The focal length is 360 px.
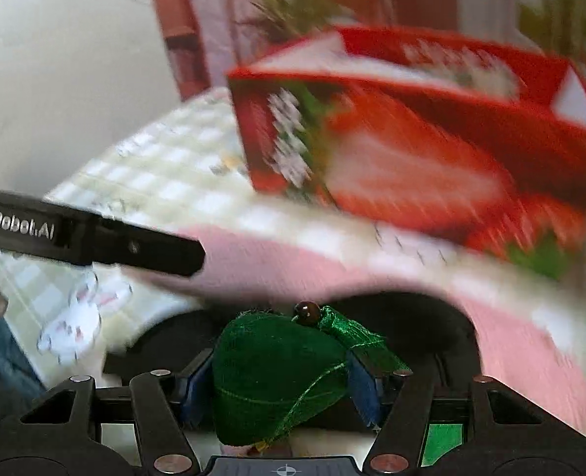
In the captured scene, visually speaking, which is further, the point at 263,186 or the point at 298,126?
the point at 263,186

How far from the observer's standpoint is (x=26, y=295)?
315 millimetres

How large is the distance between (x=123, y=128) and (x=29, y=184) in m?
0.404

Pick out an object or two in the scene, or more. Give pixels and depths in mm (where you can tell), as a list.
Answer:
- pink cloth [299, 270]: 264 mm
- open red strawberry-print box [422, 147]: 246 mm
- green fabric pouch [270, 368]

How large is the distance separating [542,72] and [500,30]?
0.649 ft

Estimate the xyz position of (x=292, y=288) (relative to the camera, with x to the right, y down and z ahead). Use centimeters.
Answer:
(-0.1, 3.5, 25.5)

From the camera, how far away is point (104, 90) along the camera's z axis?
1.066m

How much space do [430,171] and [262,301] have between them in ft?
0.509

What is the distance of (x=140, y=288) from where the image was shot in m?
0.300

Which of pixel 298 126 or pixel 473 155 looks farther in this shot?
pixel 298 126

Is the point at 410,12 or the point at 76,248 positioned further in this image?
the point at 410,12

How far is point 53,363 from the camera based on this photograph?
0.248m

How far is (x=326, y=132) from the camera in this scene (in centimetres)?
28.7

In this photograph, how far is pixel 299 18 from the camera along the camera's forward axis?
0.640 m

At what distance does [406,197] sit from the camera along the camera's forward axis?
0.283 meters

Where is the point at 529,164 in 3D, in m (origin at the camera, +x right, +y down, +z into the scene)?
(0.155, -0.051, 0.202)

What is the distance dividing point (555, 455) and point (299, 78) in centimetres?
27.9

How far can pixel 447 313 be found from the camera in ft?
0.619
